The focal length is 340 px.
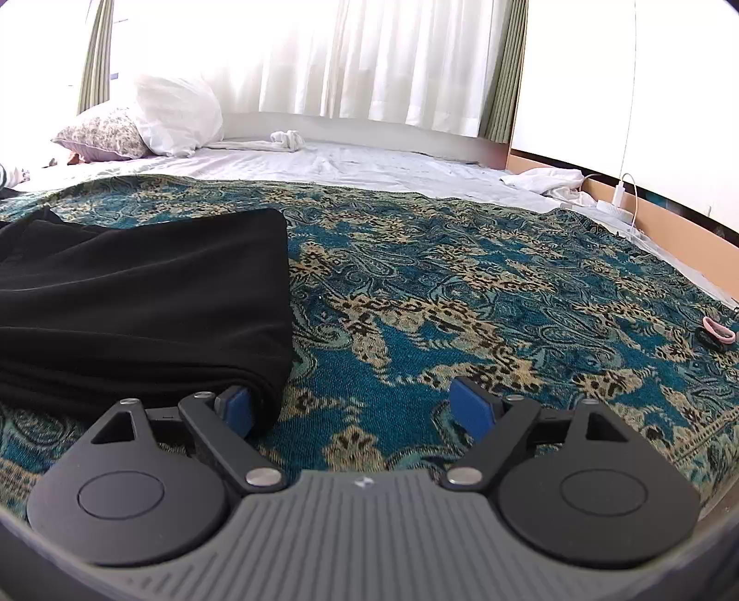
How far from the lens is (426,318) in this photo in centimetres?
24.0

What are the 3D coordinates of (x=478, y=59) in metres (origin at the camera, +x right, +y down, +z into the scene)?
(0.603, -1.244, 1.455)

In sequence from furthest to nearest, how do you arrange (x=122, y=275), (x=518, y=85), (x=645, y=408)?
(x=518, y=85), (x=122, y=275), (x=645, y=408)

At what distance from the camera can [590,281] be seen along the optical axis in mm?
341

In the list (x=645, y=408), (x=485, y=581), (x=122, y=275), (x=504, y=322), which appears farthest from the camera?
(x=504, y=322)

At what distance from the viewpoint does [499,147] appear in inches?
65.28

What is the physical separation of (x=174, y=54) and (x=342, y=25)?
0.88 m

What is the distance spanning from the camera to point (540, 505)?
0.04 meters

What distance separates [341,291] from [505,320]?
12.7 cm

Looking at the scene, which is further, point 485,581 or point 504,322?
point 504,322

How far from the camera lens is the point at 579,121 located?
1.00 m

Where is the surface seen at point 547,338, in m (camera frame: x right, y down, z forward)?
(0.135, 0.032, 0.230)

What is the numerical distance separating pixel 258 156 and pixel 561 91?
1.22 m

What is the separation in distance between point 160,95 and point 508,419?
50.28 inches

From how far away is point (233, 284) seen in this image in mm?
211

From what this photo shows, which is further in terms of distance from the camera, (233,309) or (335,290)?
(335,290)

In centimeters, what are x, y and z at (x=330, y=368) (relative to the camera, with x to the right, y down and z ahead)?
(-1.8, 3.9, 18.3)

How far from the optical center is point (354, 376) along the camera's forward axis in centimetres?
18.0

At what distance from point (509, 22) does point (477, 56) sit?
0.31m

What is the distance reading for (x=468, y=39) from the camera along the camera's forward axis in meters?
1.41

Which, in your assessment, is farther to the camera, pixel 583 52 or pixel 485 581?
pixel 583 52

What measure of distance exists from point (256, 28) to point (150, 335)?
179.7cm

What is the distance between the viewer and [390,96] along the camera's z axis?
153.4cm
